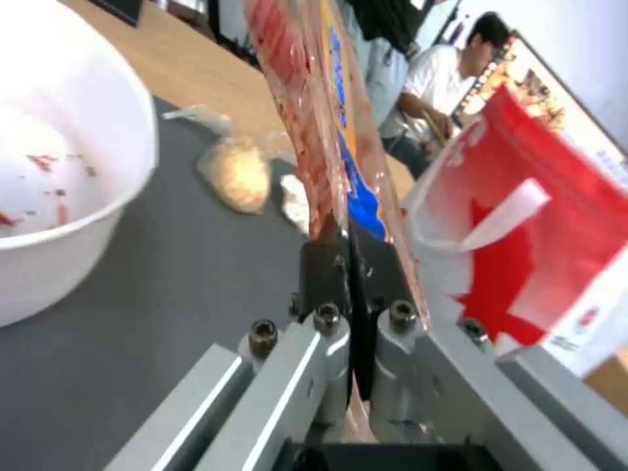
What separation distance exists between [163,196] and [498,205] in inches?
15.16

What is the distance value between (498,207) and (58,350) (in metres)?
0.418

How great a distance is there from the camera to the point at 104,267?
280 millimetres

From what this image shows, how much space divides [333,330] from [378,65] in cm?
154.3

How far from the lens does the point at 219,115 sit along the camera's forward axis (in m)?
0.519

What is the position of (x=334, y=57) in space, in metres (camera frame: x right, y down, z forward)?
(0.011, -0.067, 0.160)

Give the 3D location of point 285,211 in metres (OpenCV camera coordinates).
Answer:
(-0.041, -0.026, 0.461)

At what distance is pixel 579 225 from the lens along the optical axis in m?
0.328

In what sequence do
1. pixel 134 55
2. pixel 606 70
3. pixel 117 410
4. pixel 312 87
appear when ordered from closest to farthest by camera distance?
pixel 312 87, pixel 117 410, pixel 134 55, pixel 606 70

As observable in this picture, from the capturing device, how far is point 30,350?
22.1cm

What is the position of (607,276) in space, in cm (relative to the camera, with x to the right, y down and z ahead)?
(31.3, 3.3, 33.4)

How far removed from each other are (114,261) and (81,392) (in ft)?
0.307

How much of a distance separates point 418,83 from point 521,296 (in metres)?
1.826

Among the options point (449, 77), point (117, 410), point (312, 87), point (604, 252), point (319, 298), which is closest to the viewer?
point (319, 298)

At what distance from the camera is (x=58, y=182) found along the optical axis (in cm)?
28.9

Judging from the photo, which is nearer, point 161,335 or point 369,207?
point 369,207

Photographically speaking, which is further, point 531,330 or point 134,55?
point 134,55

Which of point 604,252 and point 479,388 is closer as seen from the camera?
point 479,388

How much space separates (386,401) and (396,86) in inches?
64.26

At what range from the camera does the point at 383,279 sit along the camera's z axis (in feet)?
0.366

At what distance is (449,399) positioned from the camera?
7.7 cm

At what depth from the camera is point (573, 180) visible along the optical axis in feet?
1.059

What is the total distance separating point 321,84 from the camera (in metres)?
0.148
